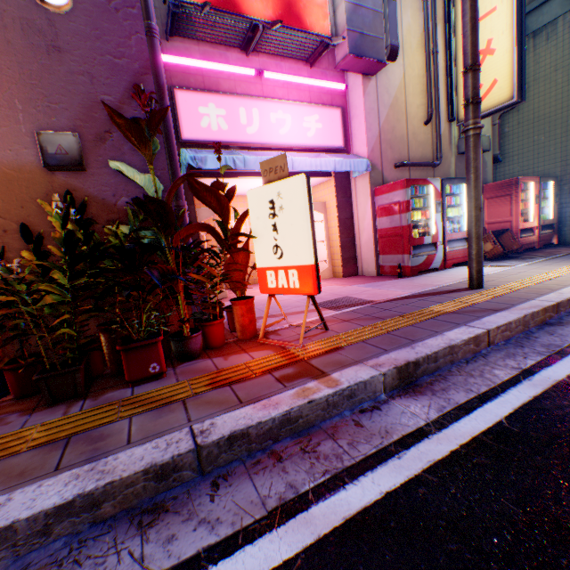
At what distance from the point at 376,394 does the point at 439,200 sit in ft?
19.0

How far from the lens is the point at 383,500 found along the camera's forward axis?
136cm

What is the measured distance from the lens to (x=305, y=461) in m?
1.63

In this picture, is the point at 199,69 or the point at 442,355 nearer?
the point at 442,355

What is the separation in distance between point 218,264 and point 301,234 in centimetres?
96

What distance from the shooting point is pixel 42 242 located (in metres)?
2.43

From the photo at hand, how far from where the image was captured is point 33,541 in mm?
1274

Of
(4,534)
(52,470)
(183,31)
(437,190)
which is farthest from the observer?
(437,190)

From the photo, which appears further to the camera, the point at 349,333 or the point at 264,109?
the point at 264,109

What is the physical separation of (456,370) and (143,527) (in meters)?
2.44

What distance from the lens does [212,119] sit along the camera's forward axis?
17.8 feet

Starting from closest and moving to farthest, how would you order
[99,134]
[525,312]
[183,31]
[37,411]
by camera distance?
[37,411] < [99,134] < [525,312] < [183,31]

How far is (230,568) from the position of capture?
1146mm

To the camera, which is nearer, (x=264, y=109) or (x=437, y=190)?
(x=264, y=109)

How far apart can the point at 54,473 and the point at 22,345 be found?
61.5 inches

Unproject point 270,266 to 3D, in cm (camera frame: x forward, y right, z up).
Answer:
(319, -16, 20)

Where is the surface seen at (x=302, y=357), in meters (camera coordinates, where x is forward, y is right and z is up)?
(2.59, 0.16, -0.66)

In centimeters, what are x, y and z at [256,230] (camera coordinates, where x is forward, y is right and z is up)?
(322, -33, 62)

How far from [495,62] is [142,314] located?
896cm

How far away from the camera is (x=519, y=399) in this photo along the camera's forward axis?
1.99m

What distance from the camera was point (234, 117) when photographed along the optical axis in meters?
5.60

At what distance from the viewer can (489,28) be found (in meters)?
6.46

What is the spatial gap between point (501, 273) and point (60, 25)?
7146 millimetres
